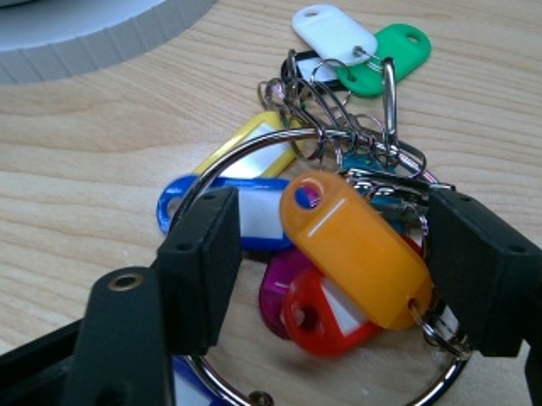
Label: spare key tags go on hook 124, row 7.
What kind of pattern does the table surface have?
The table has a light wood-grain pattern.
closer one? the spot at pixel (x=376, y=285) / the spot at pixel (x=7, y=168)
the spot at pixel (x=376, y=285)
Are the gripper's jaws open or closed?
The gripper's jaws are open.
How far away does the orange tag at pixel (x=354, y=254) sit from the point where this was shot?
around 87 mm
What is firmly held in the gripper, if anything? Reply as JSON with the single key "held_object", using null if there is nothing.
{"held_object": null}
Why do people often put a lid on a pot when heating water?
A lid keeps the heat in, so the water boils sooner.
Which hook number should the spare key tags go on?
The spare key tags should go on hook 124.
